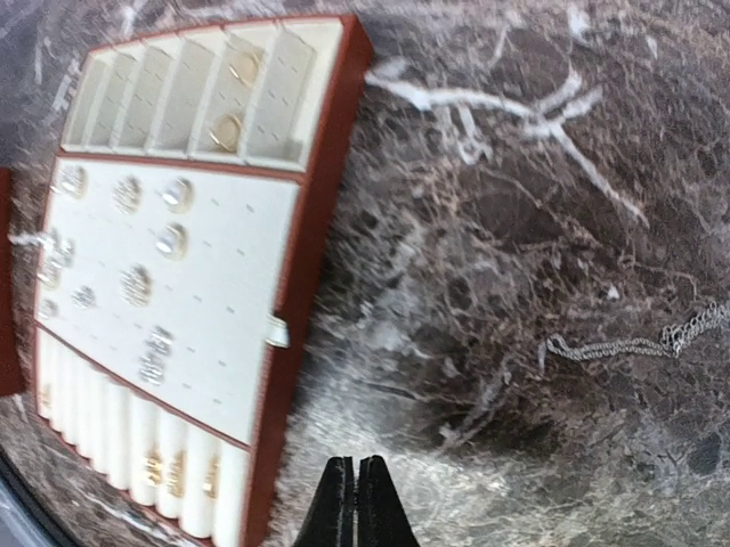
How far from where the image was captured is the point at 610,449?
0.348ft

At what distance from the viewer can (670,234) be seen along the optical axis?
101 mm

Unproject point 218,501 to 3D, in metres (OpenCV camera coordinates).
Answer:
(-0.052, 0.087, 0.126)

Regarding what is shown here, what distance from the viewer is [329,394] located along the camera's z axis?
13.6 centimetres

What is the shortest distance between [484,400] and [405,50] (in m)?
0.127

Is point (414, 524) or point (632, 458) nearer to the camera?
point (632, 458)

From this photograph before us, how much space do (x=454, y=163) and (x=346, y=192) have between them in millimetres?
39

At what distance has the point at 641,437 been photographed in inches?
4.04

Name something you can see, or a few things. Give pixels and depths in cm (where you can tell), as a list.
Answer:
- cream slotted tray (291, 285): 11.8 cm
- thin silver chain (639, 342)

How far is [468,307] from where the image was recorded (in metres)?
0.122

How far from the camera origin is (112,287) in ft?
0.458

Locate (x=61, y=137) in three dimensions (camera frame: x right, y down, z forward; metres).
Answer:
(-0.188, -0.088, 0.191)

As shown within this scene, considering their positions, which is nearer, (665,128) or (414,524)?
(665,128)

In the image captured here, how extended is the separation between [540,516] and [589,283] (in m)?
0.086

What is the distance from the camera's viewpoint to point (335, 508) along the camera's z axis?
0.069 metres

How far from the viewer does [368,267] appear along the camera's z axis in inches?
5.19

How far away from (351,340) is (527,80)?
110mm

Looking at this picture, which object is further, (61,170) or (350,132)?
(61,170)
